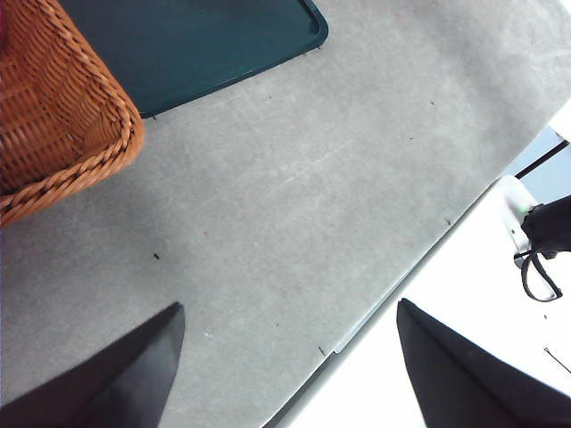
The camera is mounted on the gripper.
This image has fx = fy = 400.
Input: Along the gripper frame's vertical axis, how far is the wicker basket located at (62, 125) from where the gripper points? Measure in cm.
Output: Up: 2.7 centimetres
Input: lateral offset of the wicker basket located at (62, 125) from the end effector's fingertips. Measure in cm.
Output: Left: 17.4 centimetres
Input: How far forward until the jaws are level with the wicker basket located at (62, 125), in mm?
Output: 206 millimetres
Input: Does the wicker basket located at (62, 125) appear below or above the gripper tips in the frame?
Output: Above
